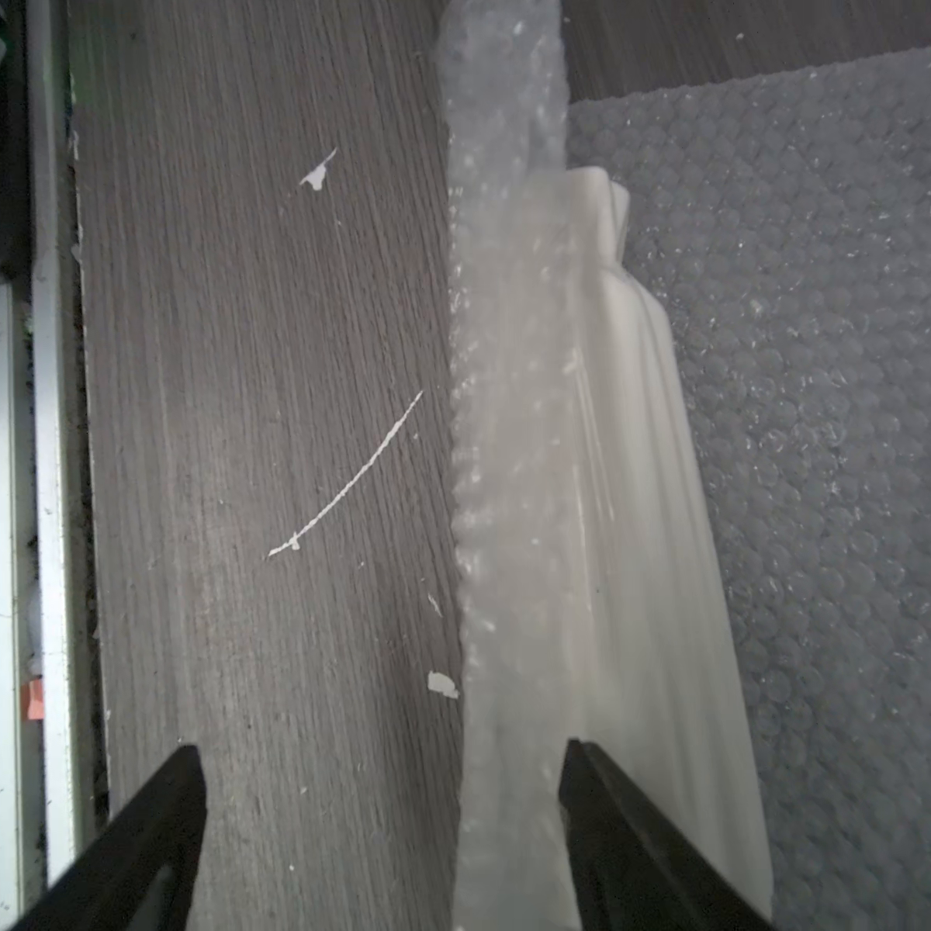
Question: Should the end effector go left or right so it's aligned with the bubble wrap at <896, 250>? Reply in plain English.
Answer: To bring the tool in line with the bubble wrap at <896, 250>, nudge it right.

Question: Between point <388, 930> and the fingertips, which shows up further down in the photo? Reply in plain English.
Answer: In the photo, point <388, 930> appears further down.

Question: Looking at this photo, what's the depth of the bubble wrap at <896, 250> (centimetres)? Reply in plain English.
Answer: As far as I can tell, the bubble wrap at <896, 250> is 19.2 centimetres from the camera.

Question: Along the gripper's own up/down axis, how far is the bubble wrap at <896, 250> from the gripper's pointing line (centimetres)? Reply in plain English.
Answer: Seen from the wrist camera, the bubble wrap at <896, 250> sits off the gripper axis vertically, at 7.0 centimetres up.

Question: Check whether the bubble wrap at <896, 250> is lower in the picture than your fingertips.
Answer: No.

